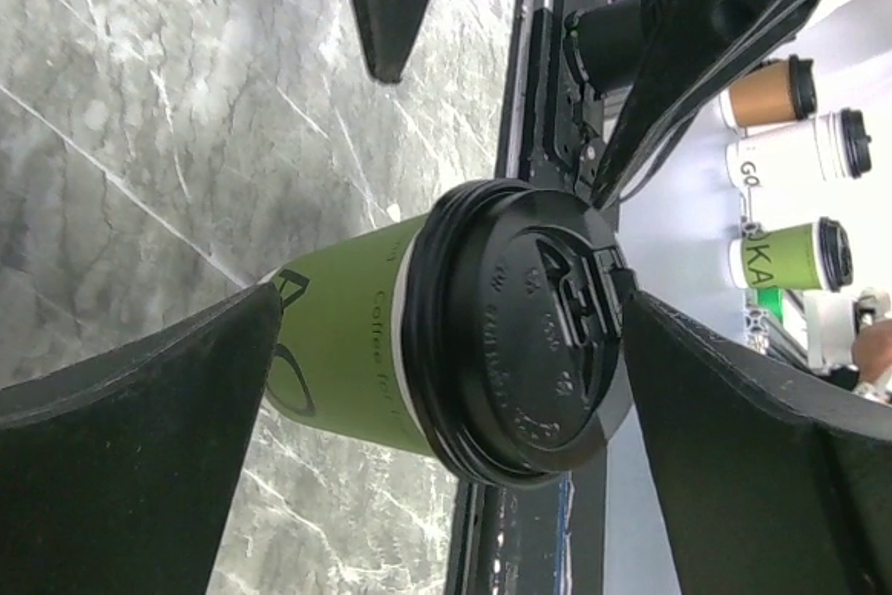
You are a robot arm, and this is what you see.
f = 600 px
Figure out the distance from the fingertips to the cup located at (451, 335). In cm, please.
0.9
